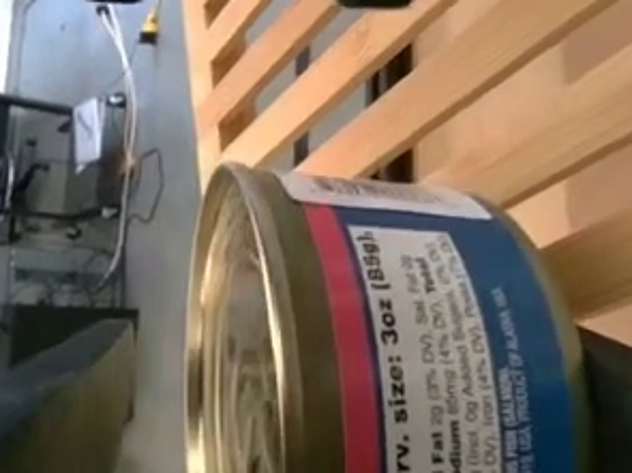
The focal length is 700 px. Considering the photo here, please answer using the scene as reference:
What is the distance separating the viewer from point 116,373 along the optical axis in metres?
0.09

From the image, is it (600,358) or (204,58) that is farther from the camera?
(204,58)

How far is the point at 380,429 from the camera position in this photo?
0.08 m

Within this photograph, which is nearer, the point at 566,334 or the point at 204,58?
the point at 566,334

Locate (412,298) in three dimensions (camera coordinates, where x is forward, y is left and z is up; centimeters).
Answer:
(9.0, -1.2, -0.8)

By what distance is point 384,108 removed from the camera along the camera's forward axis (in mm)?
166

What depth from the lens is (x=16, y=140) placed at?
368.2 cm

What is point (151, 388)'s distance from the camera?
2.63 metres

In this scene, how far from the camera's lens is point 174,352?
99.20 inches

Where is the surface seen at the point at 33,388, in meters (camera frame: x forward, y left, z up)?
(0.076, 0.031, -0.017)

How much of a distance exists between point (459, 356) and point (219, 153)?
159 millimetres

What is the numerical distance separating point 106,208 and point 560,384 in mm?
3080

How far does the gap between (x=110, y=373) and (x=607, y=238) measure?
0.08 metres

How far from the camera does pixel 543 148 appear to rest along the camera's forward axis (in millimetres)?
128

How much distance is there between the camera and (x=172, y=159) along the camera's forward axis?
2.69m

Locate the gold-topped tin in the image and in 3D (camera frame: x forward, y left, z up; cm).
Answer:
(373,397), at (8.4, -0.7, -1.9)

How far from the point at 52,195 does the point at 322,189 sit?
3658 mm
